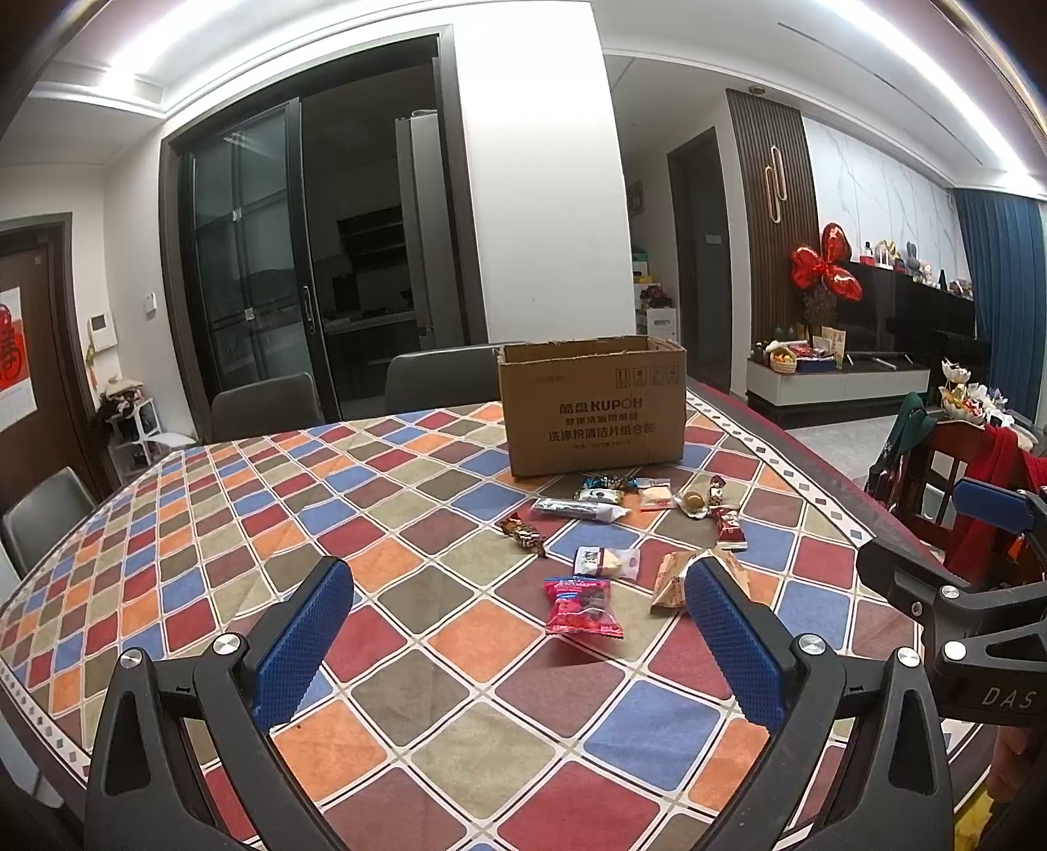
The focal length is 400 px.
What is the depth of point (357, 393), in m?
3.468
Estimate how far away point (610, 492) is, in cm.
45.4
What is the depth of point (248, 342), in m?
1.547
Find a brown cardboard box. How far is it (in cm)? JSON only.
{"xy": [605, 403], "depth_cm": 47.5}
